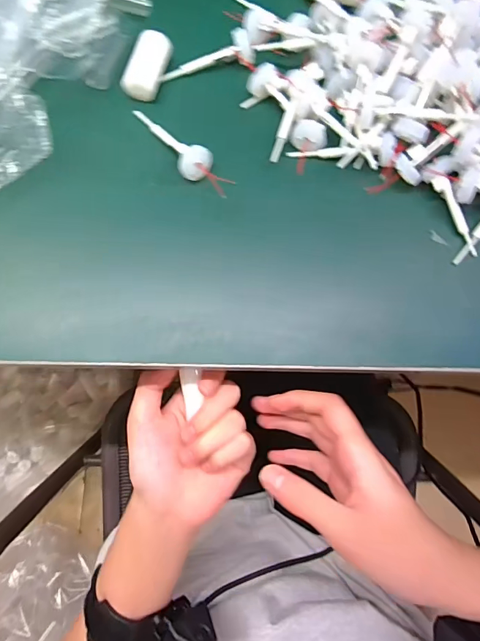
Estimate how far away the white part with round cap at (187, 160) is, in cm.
27.2
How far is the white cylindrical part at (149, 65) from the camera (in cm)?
28.4
